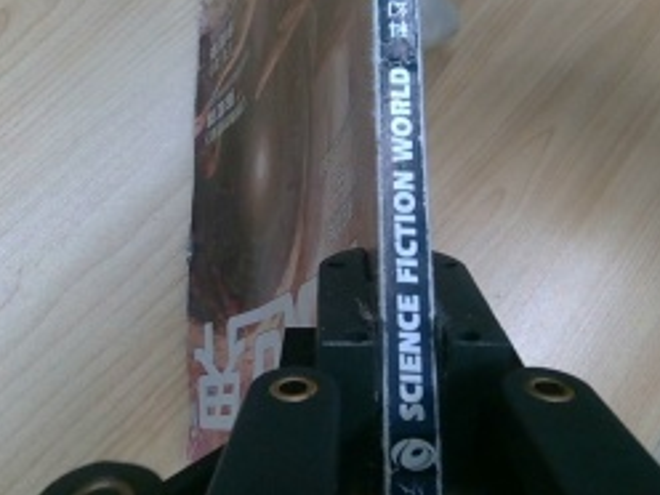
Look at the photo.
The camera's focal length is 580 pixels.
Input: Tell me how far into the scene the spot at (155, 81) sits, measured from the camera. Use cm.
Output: About 26.9 centimeters.
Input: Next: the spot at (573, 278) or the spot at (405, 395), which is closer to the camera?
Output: The spot at (405, 395).
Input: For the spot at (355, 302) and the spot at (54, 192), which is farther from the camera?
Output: The spot at (54, 192).
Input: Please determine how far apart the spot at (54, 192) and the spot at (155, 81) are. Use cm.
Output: About 6.9 centimeters.
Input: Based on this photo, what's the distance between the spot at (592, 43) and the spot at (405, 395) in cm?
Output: About 31.8 centimeters.
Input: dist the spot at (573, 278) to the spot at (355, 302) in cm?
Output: About 22.9 centimeters.
